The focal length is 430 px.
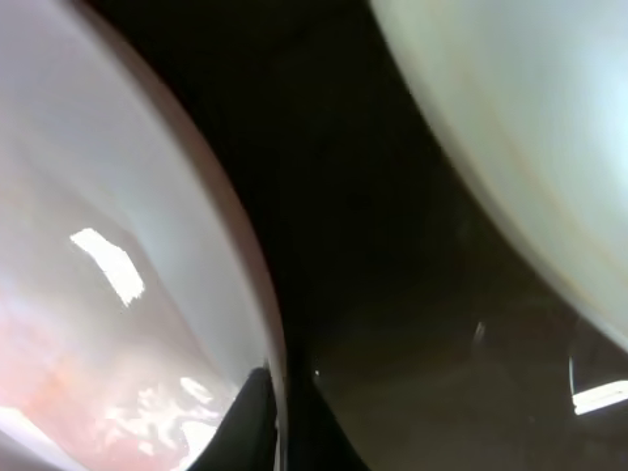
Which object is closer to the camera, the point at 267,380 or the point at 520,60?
the point at 520,60

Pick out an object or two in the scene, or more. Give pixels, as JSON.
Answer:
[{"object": "plate", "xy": [22, 262]}]

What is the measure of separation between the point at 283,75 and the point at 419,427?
8.1 cm

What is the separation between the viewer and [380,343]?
91 millimetres

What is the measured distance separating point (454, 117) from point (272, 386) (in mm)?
63

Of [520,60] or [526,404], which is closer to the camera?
[520,60]

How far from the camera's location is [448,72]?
0.221ft

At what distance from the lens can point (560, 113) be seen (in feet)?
0.215

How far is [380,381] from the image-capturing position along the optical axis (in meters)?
0.095

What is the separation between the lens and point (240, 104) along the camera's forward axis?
7.8cm

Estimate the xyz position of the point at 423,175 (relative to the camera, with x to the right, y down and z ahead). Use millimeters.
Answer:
(19, -10, 75)

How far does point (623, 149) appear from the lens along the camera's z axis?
65 mm

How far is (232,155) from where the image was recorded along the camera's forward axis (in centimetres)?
8.2

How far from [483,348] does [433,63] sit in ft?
0.177

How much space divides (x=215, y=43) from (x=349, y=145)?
0.099ft

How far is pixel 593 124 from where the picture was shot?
0.213ft

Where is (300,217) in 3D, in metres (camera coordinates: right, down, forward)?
(-0.003, -0.003, 0.084)

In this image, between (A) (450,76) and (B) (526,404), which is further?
(B) (526,404)
